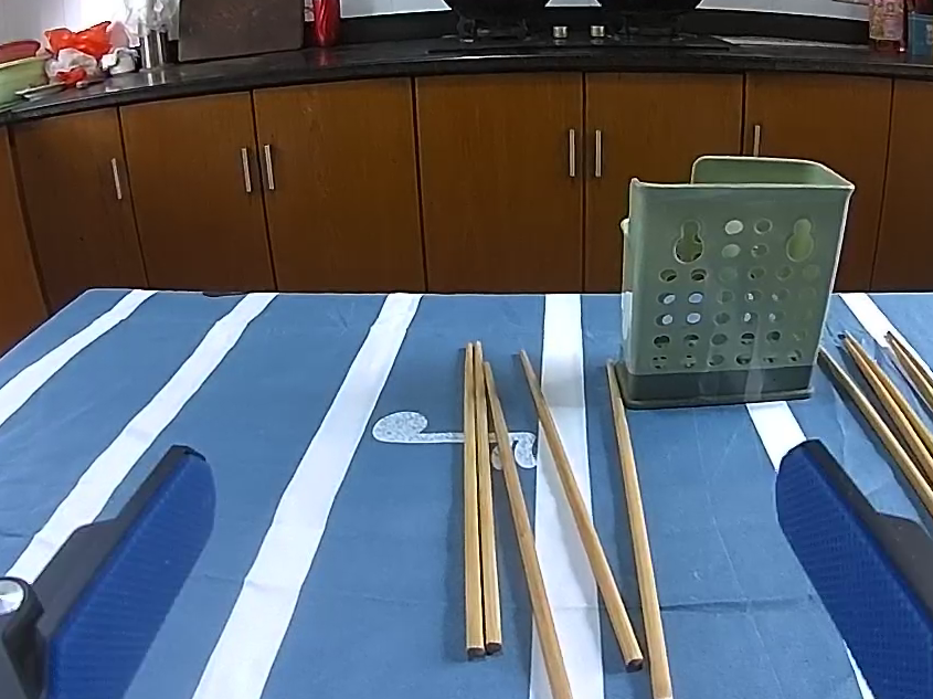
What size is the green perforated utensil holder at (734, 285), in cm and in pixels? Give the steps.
Physical size: about 15.9 cm
Edge pixels: (725, 404), (740, 156)
Size in the image = sqrt((740 - 725)^2 + (404 - 156)^2) = 248 px
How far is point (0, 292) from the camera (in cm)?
147.1
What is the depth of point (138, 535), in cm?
8.1
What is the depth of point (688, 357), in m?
0.405
